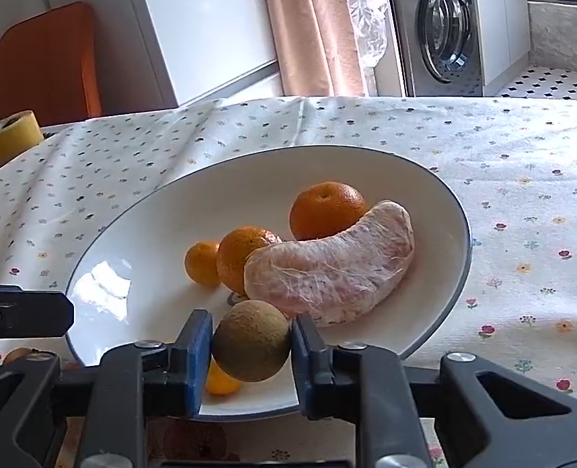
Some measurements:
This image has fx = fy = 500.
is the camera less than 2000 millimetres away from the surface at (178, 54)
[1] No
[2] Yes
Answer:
2
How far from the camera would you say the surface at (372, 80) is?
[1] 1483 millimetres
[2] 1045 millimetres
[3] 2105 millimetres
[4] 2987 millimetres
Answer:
1
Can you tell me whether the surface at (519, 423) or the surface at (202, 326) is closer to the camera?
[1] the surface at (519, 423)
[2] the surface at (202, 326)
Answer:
1
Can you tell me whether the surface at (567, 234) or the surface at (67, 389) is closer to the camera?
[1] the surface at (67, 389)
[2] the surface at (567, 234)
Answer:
1
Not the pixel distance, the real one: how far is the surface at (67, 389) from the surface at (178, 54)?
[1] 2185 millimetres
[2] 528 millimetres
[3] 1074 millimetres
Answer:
3
